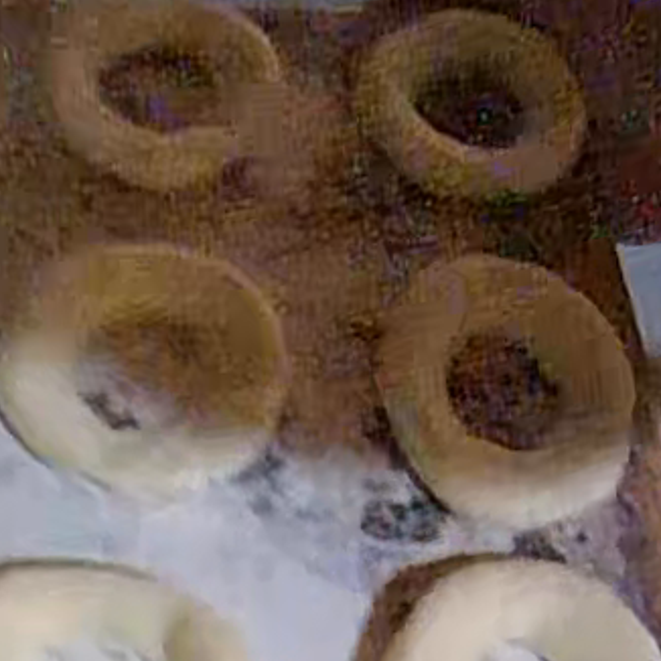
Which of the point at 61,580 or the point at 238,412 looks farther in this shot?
the point at 238,412

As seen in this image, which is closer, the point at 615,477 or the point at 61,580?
the point at 61,580

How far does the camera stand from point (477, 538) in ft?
0.895

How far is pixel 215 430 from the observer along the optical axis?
278 millimetres

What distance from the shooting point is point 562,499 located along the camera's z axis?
278 millimetres

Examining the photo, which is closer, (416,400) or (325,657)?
(325,657)

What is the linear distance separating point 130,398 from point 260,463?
0.033m

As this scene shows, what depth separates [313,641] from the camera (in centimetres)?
25.8

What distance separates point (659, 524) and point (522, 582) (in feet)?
0.134

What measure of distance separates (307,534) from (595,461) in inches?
2.69

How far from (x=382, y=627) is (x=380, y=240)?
0.099m

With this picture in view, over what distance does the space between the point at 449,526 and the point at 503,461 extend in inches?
0.81

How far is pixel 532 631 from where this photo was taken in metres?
0.256

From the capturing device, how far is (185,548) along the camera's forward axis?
10.42 inches

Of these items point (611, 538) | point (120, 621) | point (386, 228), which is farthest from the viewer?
point (386, 228)

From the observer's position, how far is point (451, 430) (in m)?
0.284

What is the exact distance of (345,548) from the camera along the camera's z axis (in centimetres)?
26.9

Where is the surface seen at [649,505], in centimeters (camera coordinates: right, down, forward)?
(7.4, 4.0, 28.1)

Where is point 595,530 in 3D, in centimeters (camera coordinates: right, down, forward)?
(6.0, 4.5, 27.7)

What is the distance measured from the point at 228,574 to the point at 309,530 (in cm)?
2.1

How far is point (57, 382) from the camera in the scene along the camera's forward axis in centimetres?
27.7

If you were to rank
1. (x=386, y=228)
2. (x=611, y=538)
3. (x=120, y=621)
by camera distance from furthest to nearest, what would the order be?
1. (x=386, y=228)
2. (x=611, y=538)
3. (x=120, y=621)

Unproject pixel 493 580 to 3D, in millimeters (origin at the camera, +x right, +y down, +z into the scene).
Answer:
(35, 53, 260)
